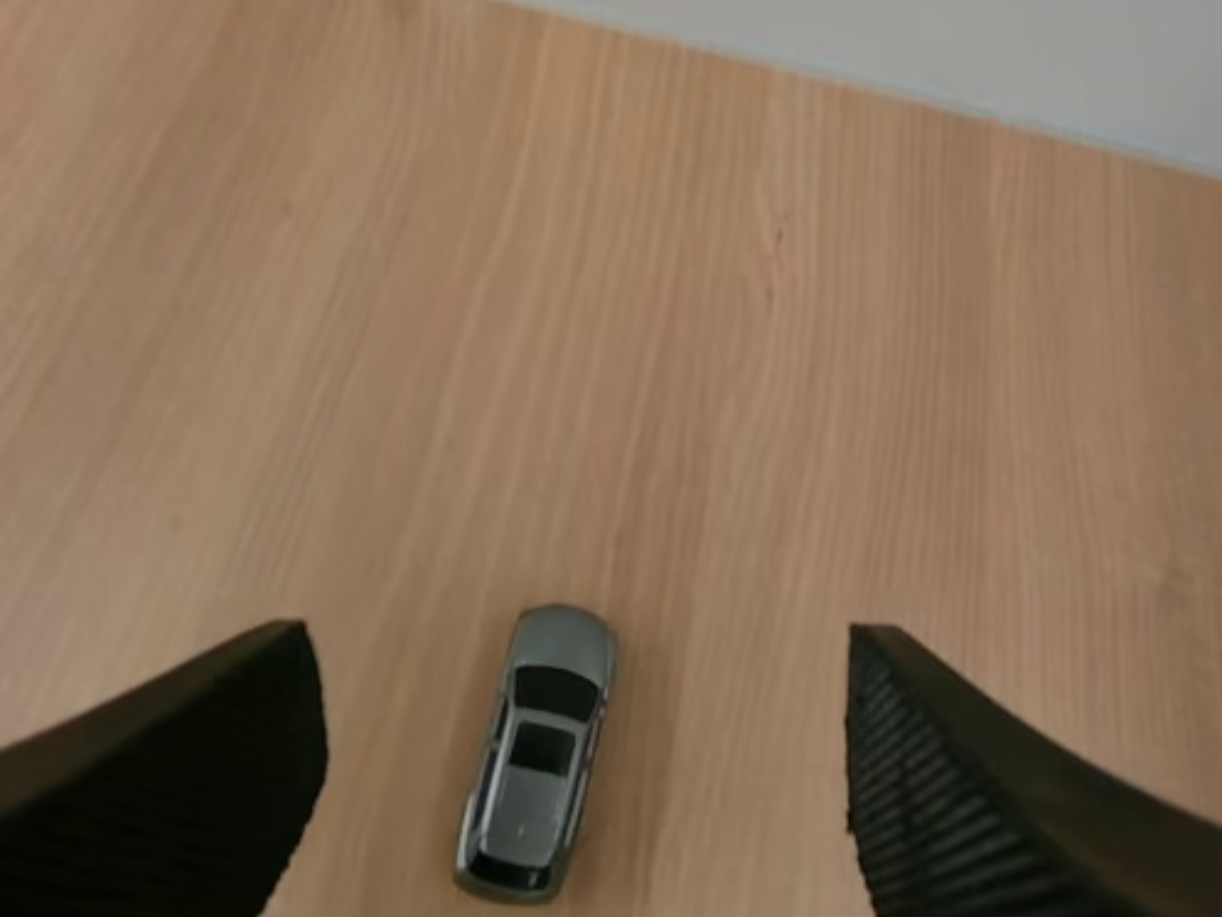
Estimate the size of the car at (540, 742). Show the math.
Actual span ≈ 6.6 cm
Opposite edges: (502, 898), (574, 607)
Apparent span = sqrt((574 - 502)^2 + (898 - 607)^2) = 300 px
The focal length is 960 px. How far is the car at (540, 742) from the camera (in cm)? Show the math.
Distance from the camera = focal length * actual span / apparent span = 960 * 6.6 / 300 = 21.1 cm
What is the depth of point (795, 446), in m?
0.280
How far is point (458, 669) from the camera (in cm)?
23.8
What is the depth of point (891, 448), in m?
0.286
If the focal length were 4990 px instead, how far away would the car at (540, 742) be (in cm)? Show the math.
Distance from the camera = focal length * actual span / apparent span = 4990 * 6.6 / 300 = 109.8 cm
